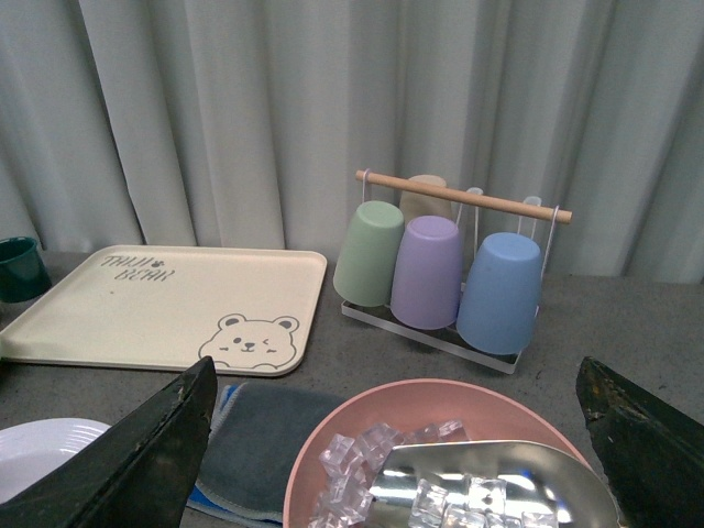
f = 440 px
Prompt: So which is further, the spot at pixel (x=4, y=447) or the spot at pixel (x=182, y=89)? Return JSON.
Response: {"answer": "spot at pixel (x=182, y=89)"}

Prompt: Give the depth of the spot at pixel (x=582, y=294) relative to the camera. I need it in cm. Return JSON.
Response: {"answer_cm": 63.4}

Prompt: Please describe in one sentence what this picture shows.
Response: A robotic gripper is positioned above a dark grey surface holding a pink bowl with a metal scoop and clear ice-like cubes, a folded cloth, a white plate, a cream tray with a bear design, and a rack of coloured cups, with grey curtains behind.

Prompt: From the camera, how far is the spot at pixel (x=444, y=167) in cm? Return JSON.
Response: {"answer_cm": 61.4}

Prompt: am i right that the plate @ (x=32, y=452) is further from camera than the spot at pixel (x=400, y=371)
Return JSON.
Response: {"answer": false}

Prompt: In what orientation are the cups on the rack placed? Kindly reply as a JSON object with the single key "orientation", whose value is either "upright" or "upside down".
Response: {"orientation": "upside down"}

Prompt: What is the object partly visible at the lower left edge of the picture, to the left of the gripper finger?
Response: A white plate

